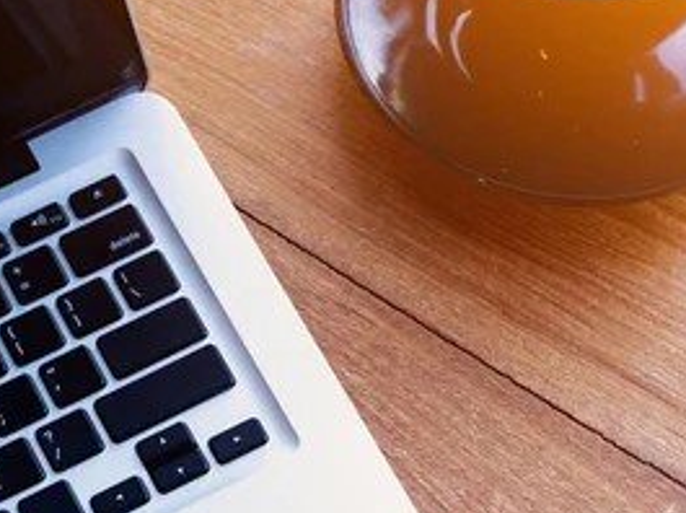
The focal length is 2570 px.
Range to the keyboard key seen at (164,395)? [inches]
28.2 in

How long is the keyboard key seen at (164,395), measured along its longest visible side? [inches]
1.5 in

